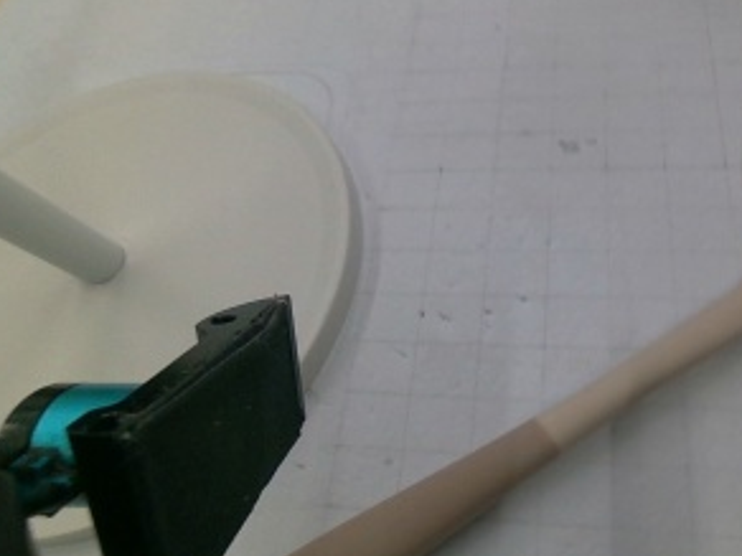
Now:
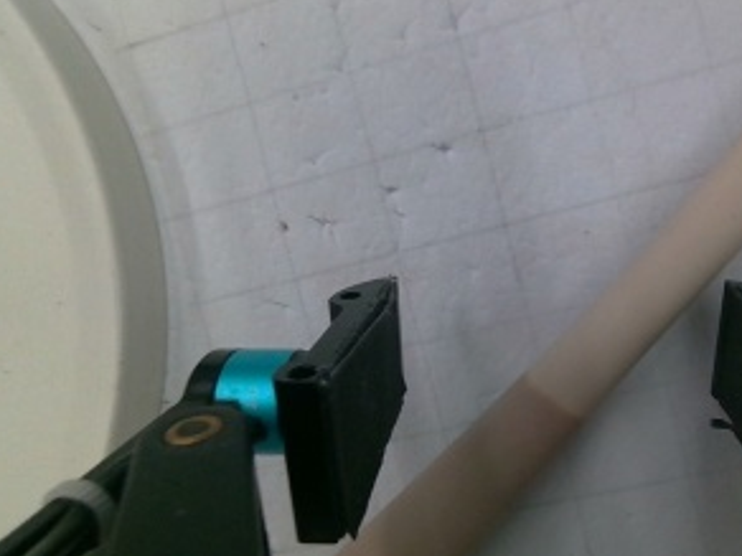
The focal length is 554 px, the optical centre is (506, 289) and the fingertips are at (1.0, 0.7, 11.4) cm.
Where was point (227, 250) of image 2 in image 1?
[385, 316]
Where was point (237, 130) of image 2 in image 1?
[417, 260]
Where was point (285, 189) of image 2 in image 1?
[431, 295]
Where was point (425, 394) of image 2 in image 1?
[465, 429]
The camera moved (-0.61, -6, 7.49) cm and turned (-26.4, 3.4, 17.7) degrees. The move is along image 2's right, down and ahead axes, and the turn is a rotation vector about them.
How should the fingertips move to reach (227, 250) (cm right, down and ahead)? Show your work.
In image 1: (385, 316)
Lens distortion: small
Without the rotation = (385, 316) rotated by (26.4, -3.4, -17.7) degrees = (313, 96)
Disparity in y = 96 - 250 = -154 px
Pixels from centre = 96 - 289 = -193 px
Depth = (focal length * move down - pixels from centre * move ahead) / disparity = (554 * (-6) - (-193) * 7.49) / (-154) = (-3324 - (-1445.57)) / (-154) = -1878.43 / (-154) = 12.2 cm
Right of the camera = (x - centre x) * depth / focal length = (227 - 506) * 12.2 / 554 = -6.1 cm
Down from the camera = (y - centre y) * depth / focal length = (250 - 289) * 12.2 / 554 = -0.9 cm
Offset = (right, down, depth) - fingertips = (-6.1, -0.9, 12.2) - (1.0, 0.7, 11.4) = (-7.1, -1.6, 0.8) cm
Is that point where the fingertips would close? no
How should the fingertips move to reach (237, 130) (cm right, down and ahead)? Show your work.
In image 1: (417, 260)
Lens distortion: small
Without the rotation = (417, 260) rotated by (26.4, -3.4, -17.7) degrees = (320, 20)
Disparity in y = 20 - 130 = -110 px
Pixels from centre = 20 - 289 = -269 px
Depth = (focal length * move down - pixels from centre * move ahead) / disparity = (554 * (-6) - (-269) * 7.49) / (-110) = (-3324 - (-2014.81)) / (-110) = -1309.19 / (-110) = 11.9 cm
Right of the camera = (x - centre x) * depth / focal length = (237 - 506) * 11.9 / 554 = -5.8 cm
Down from the camera = (y - centre y) * depth / focal length = (130 - 289) * 11.9 / 554 = -3.4 cm
Offset = (right, down, depth) - fingertips = (-5.8, -3.4, 11.9) - (1.0, 0.7, 11.4) = (-6.8, -4.1, 0.5) cm
Is that point where the fingertips would close? no
